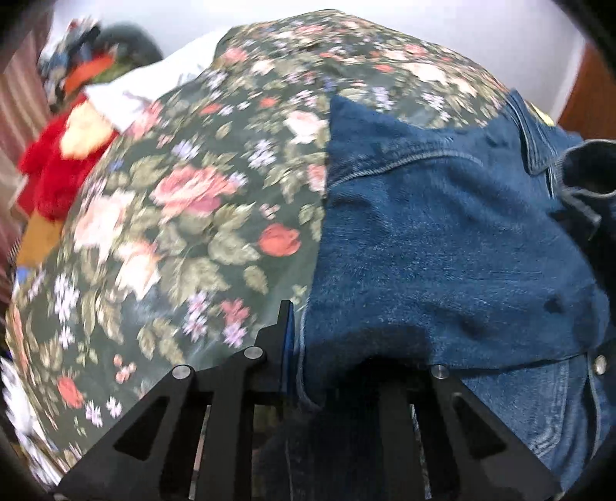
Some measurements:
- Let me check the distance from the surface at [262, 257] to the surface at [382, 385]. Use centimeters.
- About 10.9 cm apart.
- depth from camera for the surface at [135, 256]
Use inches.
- About 4.6 in.
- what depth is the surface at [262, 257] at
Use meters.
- Roughly 0.152 m.
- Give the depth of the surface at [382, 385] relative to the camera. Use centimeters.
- Around 6.5 cm.
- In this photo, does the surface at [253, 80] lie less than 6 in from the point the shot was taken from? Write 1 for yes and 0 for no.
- 0
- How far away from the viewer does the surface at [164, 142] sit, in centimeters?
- About 18.4 cm.
